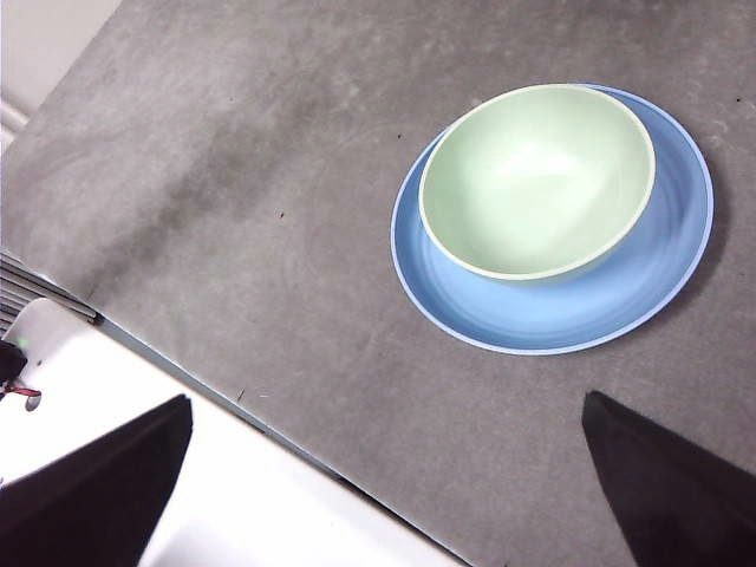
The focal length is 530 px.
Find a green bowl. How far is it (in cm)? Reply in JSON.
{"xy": [536, 182], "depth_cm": 38.4}
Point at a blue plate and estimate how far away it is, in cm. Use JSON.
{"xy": [575, 313], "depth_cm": 33.1}
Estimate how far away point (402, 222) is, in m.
0.394
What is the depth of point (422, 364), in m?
0.362
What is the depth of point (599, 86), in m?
0.372
